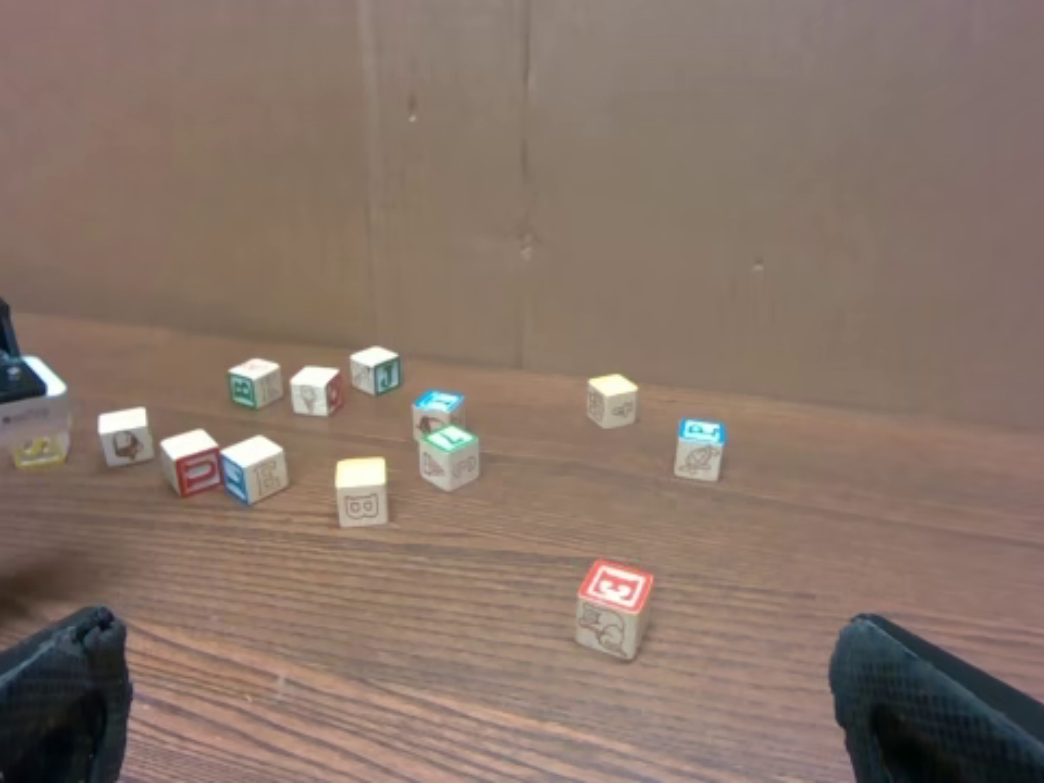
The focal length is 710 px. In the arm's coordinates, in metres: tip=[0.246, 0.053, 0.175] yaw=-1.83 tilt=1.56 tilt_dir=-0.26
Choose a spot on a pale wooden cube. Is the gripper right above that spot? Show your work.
Pale wooden cube: at (616, 588)
Going straight down, the gripper lands: below the image
Offset right in the image: about 0.057 m
Offset up in the image: about 0.192 m
Image right, in the arm's axes = (cos(yaw), sin(yaw)) = (cos(-1.83), sin(-1.83)) = (-0.256, -0.967)
Image up, in the arm's axes = (-sin(yaw), cos(yaw)) = (0.967, -0.256)
Move = offset right * image right + offset up * image up = 0.057 * (-0.256, -0.967) + 0.192 * (0.967, -0.256) = (0.171, -0.104) m
New position = tip + move = (0.246, 0.053) + (0.171, -0.104) = (0.417, -0.051) m
Distance to move = sqrt(0.171^2 + (-0.104)^2) = 0.200 m
Lined up (within 0.02 m)? 0.200 >= 0.02, so no
